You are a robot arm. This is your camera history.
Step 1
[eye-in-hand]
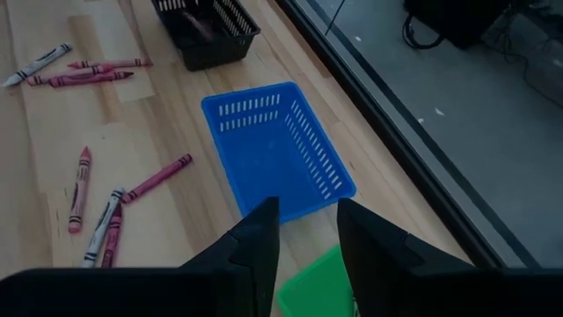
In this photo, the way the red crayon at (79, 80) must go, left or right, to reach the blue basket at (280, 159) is right.
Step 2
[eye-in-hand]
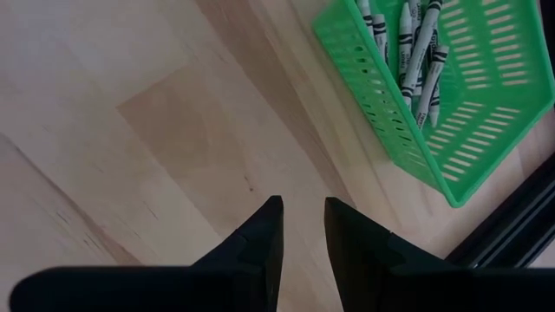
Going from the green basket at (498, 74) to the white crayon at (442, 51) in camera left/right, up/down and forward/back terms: 5 cm to the left, 1 cm up and 1 cm back.
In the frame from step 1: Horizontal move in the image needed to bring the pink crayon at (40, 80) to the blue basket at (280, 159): right.
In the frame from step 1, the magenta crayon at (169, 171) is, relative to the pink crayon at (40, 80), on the right.
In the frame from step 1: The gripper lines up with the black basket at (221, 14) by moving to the left.
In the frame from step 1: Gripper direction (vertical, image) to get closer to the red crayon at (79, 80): up.
